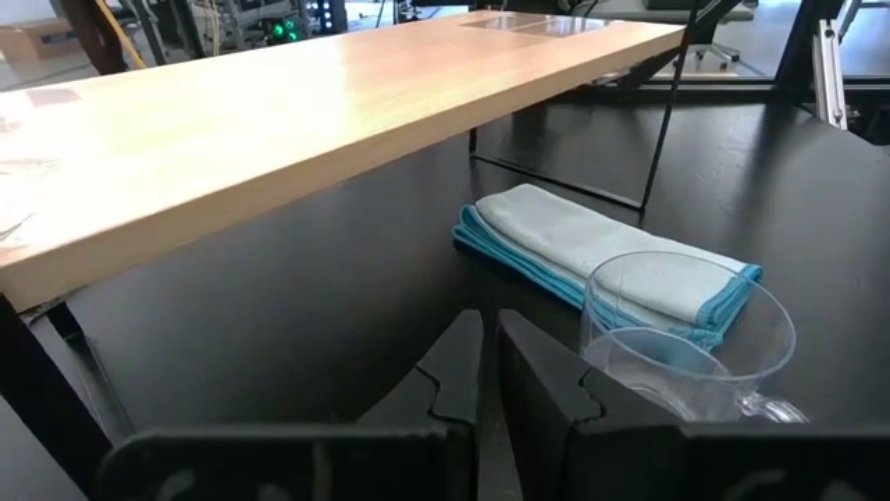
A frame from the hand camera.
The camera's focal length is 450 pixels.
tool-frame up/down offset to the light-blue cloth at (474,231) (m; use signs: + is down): 0.049
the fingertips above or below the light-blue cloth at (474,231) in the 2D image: below
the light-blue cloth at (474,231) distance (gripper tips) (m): 0.252
